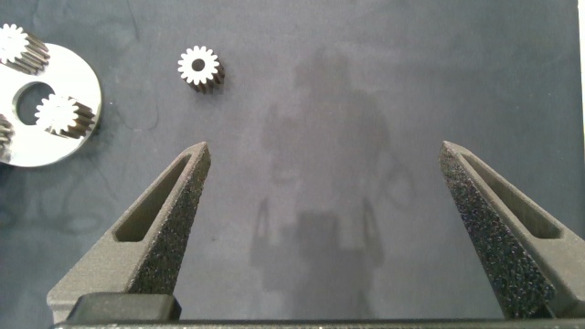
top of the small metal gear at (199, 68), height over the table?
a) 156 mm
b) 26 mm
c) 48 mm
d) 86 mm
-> b)
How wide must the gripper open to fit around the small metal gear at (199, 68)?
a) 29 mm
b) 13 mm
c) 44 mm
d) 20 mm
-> c)
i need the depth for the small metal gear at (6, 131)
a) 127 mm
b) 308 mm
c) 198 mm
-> b)
